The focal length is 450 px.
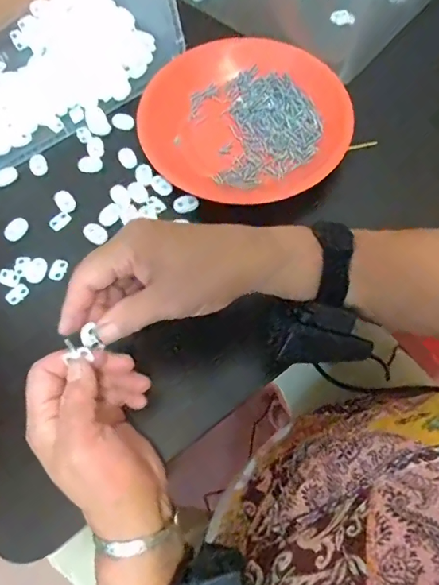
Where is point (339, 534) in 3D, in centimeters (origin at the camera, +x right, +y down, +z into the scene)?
(6.4, 12.8, 23.7)

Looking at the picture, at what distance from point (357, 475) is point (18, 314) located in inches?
11.37

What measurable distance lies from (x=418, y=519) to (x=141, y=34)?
1.594ft

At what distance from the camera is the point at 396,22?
532 mm

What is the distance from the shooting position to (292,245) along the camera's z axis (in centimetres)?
29.9

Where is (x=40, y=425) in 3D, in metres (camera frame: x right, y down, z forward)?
(-0.108, 0.080, 0.272)

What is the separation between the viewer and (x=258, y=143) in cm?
43.0

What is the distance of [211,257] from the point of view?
0.983ft

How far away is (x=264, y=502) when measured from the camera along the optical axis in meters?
0.350

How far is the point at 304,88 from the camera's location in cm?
44.1

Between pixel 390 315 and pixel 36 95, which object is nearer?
pixel 390 315

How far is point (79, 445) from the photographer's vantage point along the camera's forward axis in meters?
0.254

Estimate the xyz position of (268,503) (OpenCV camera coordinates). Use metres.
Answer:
(0.038, 0.162, 0.345)

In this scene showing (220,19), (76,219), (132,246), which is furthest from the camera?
(220,19)

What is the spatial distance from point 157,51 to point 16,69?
15.1cm

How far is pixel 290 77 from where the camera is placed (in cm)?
44.5

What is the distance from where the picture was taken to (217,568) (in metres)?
0.264

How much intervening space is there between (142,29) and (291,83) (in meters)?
0.172

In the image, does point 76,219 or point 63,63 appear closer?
point 76,219

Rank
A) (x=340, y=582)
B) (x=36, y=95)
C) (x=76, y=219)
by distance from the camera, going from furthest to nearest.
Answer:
1. (x=36, y=95)
2. (x=76, y=219)
3. (x=340, y=582)

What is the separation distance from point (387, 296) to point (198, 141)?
0.749 feet

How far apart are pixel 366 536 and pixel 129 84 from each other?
438 millimetres

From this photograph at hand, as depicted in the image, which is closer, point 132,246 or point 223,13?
point 132,246
